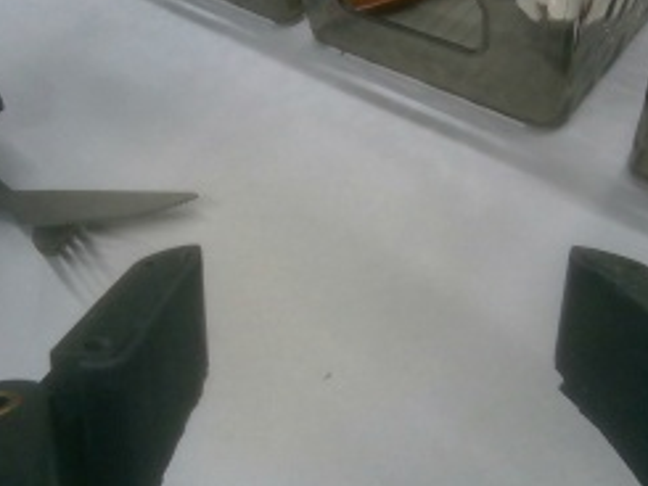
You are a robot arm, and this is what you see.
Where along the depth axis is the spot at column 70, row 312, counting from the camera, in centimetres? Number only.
26.0

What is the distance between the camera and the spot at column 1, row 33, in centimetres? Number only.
41.0

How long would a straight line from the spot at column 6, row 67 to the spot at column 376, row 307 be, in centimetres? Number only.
31.5

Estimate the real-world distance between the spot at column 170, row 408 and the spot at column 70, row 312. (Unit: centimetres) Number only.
20.4

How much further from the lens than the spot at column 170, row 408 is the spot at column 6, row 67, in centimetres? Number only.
30.5

